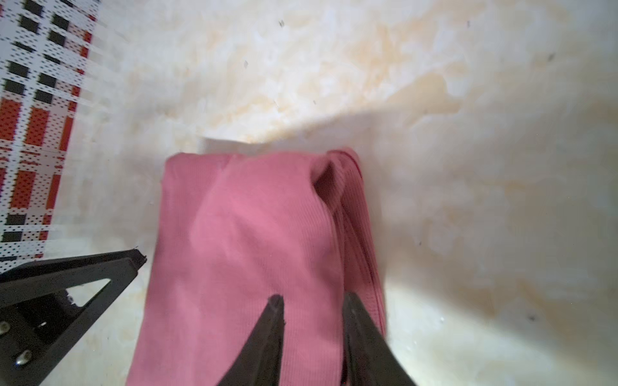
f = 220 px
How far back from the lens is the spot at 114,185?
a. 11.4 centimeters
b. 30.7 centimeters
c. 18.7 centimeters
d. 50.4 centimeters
b.
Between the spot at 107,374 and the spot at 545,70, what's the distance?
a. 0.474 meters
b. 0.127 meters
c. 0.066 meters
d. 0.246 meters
a.
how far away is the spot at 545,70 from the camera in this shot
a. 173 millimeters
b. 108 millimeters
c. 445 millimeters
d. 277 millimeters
b.
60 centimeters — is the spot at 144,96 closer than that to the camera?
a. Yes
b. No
a.
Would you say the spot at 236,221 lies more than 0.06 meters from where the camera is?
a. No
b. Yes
b.
